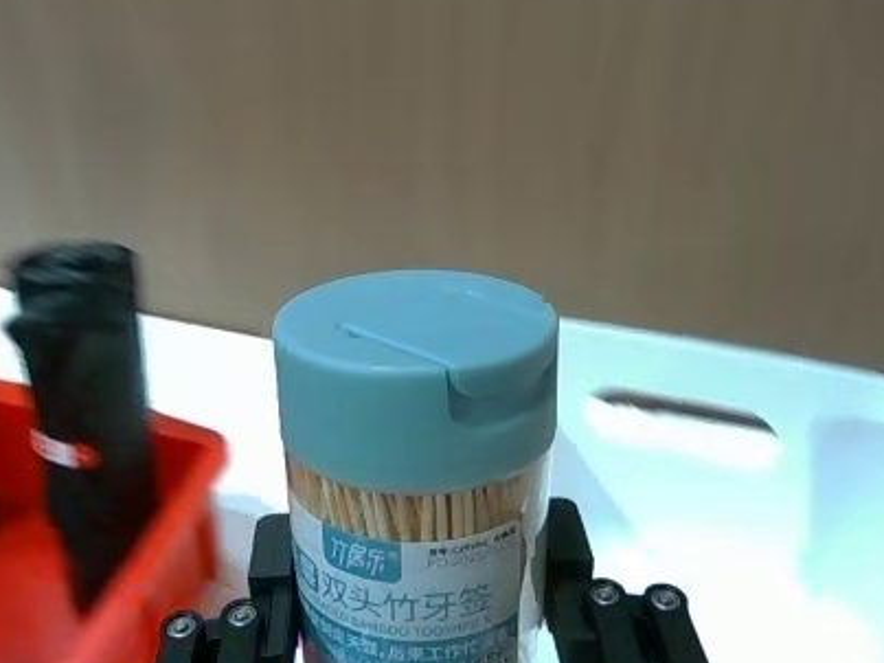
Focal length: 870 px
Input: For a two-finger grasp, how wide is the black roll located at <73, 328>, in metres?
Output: Just about 0.041 m.
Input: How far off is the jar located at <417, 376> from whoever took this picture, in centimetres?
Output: It's 11.8 cm away.
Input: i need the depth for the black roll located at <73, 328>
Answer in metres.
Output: The black roll located at <73, 328> sits about 0.310 m away.
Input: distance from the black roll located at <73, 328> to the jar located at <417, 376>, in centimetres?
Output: 22.7 cm
